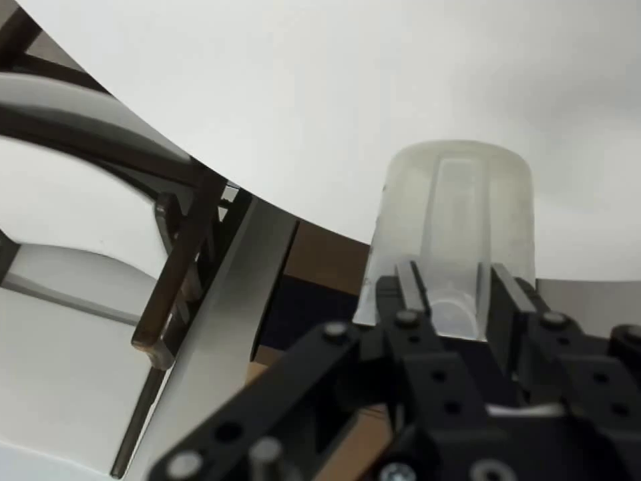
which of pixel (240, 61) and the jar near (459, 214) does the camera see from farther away pixel (240, 61)
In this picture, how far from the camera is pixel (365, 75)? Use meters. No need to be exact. about 0.38 m
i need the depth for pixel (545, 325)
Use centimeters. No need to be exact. about 12 cm
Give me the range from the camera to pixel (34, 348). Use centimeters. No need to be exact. about 117 cm
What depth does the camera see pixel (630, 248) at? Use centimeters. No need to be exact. about 44 cm
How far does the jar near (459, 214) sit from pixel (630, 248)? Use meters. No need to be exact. about 0.36 m
